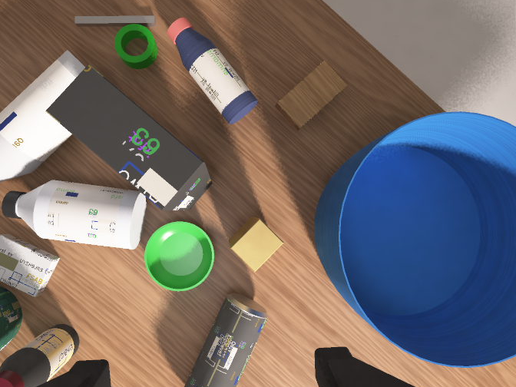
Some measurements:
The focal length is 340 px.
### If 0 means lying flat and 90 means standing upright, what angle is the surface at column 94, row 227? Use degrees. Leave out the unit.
20

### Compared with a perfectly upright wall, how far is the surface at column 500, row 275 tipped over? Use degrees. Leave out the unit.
6

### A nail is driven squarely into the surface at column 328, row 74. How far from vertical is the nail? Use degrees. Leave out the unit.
0

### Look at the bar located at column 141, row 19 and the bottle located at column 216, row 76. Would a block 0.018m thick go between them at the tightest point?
Yes.

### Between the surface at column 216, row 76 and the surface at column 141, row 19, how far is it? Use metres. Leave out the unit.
0.131

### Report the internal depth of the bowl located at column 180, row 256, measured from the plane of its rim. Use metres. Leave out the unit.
0.018

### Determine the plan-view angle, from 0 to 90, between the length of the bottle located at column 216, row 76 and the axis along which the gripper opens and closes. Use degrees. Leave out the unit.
55

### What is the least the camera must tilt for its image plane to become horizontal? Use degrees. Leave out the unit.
7

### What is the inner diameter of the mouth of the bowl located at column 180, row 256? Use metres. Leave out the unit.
0.075

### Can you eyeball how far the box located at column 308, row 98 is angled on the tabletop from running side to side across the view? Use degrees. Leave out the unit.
43

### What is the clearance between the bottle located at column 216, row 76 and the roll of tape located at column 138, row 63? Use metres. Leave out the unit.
0.017

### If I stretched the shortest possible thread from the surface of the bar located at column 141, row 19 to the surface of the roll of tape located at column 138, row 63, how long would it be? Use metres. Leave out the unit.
0.007

